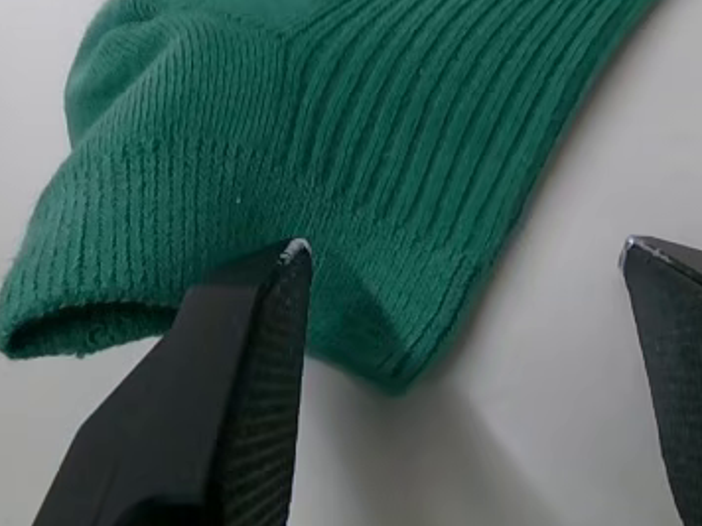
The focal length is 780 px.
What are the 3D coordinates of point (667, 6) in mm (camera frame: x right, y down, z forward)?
(47, -38, 110)

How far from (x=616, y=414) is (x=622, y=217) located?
2.6 cm

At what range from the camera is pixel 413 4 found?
11.1cm

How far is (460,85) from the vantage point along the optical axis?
106 millimetres

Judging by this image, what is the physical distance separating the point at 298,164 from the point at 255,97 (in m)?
0.011

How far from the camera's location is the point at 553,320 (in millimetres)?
106

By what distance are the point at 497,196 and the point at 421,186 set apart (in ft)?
0.035

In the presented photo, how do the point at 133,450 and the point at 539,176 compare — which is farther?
the point at 539,176

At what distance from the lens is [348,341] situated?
103mm

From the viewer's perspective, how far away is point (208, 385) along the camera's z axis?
0.067 metres

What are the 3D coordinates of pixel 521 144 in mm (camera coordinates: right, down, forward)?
(23, -16, 104)

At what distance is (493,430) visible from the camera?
0.345 ft

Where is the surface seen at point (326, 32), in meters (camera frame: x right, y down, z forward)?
(-0.004, -0.034, 0.112)

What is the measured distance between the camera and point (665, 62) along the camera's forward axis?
10.9cm

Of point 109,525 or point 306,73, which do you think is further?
point 306,73

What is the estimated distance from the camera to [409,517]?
0.346 feet

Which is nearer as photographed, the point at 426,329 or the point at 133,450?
the point at 133,450

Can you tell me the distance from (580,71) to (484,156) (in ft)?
0.061

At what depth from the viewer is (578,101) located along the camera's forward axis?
106mm

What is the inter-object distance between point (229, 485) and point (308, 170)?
5.3cm
